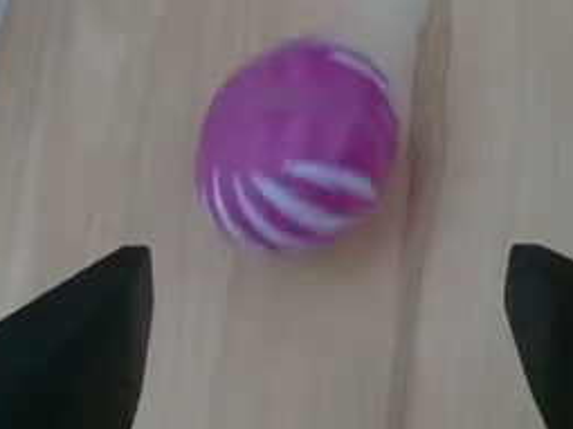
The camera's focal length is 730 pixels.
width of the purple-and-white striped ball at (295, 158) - 4.6cm
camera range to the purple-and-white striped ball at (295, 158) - 16.1cm
